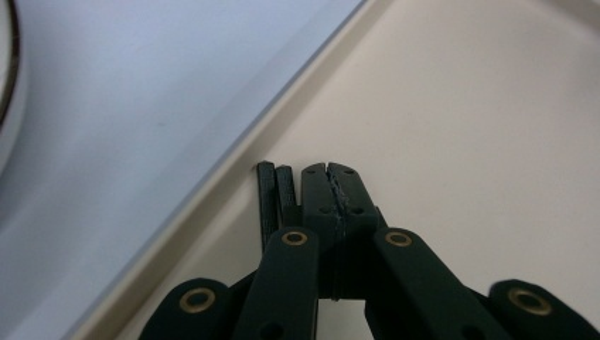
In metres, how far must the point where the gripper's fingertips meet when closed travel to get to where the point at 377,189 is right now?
0.023

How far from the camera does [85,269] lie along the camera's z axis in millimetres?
102

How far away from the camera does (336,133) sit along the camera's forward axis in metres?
0.128

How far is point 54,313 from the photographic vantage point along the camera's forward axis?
0.097 m

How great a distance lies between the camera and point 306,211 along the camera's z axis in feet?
0.252

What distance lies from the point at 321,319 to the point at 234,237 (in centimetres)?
4.0

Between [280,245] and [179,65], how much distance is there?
0.102m

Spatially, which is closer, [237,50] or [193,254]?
[193,254]

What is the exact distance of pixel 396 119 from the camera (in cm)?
13.4

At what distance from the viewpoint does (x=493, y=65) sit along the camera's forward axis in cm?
15.3

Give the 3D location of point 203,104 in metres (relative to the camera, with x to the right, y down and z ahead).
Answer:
(-0.041, -0.028, 0.128)

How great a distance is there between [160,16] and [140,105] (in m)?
0.047

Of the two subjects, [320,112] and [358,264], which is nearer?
[358,264]

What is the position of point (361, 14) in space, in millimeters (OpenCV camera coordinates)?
(28, -71, 139)

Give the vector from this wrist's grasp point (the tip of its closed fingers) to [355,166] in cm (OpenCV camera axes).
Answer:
(1.3, -0.9, 1.1)

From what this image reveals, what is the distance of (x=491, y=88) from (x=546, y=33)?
0.188 ft

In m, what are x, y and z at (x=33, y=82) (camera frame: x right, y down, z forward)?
(-0.106, -0.035, 0.121)

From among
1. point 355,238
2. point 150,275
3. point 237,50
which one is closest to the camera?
point 355,238

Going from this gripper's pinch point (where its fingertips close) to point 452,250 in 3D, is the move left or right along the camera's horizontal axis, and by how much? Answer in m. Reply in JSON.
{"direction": "right", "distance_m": 0.050}

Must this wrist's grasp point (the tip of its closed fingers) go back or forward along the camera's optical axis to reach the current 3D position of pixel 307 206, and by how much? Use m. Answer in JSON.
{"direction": "back", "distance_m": 0.035}

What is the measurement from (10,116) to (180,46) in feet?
0.222

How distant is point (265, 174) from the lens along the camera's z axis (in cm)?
10.6

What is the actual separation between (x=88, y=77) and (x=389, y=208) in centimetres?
13.3

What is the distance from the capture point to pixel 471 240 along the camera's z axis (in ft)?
0.398

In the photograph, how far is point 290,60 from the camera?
141mm

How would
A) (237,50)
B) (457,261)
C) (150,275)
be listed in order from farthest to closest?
(237,50) → (457,261) → (150,275)

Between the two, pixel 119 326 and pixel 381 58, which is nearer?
pixel 119 326
